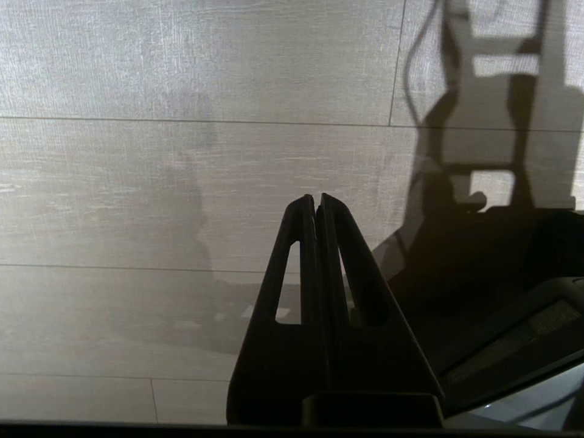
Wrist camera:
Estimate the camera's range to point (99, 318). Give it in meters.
About 0.553 m

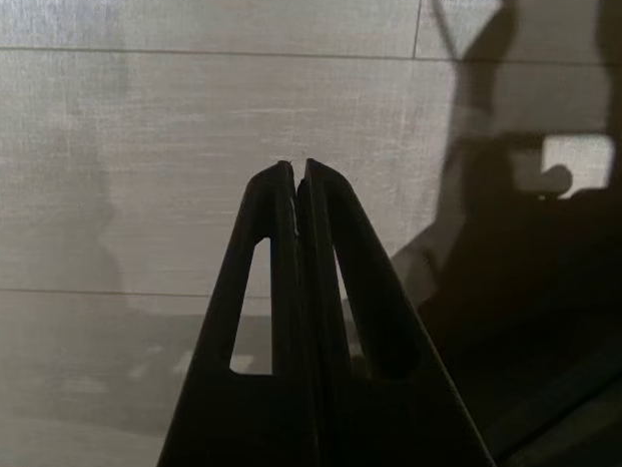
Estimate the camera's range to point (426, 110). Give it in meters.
About 0.479 m

